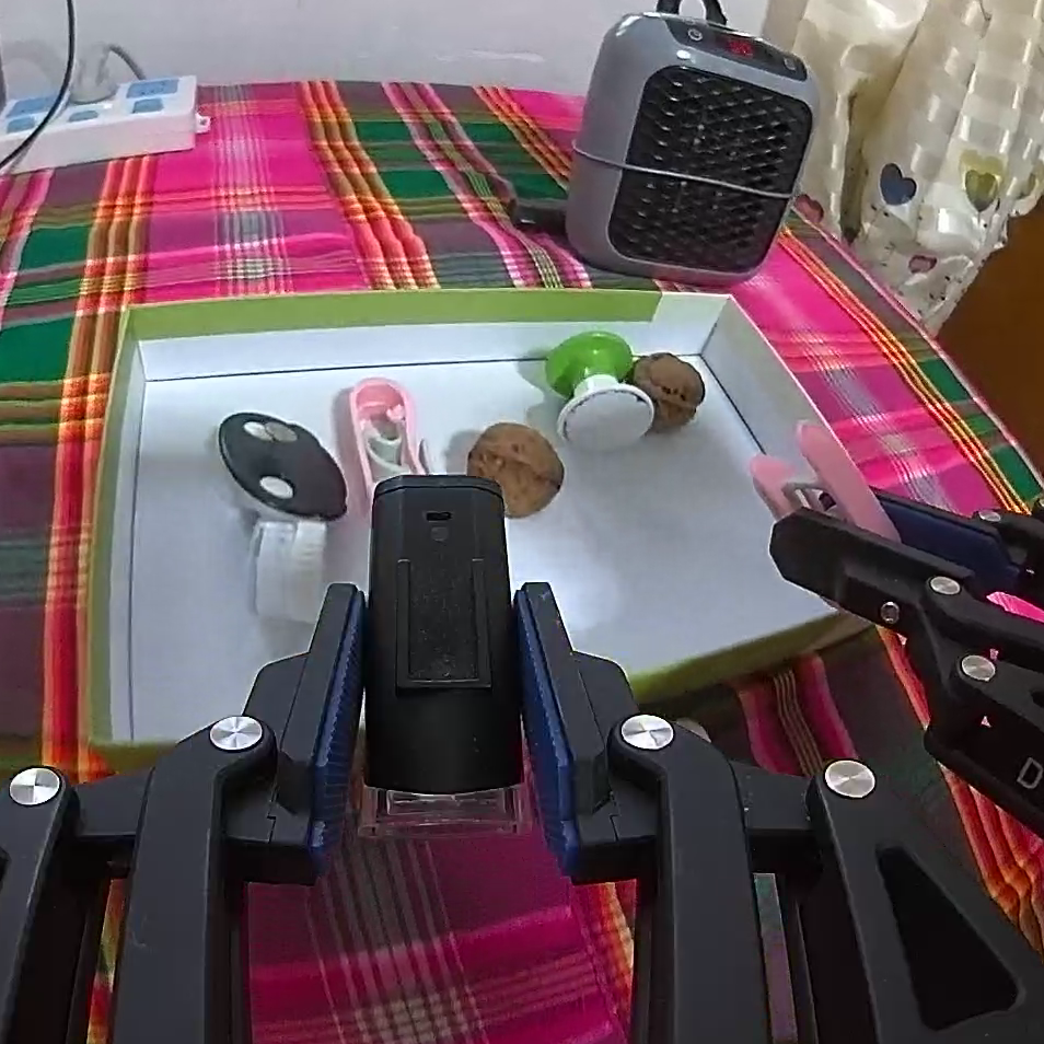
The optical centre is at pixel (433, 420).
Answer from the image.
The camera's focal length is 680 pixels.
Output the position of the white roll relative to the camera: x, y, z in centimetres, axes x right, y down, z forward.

-3.8, 3.2, 16.3

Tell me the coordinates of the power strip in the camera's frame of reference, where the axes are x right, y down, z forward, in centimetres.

-19.2, -17.9, 33.3

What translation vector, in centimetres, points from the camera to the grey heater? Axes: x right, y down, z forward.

11.8, -11.9, 27.5

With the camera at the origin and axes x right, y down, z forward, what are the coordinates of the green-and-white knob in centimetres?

5.2, -1.4, 21.6

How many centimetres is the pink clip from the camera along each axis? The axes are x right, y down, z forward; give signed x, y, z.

-1.9, 0.1, 21.4

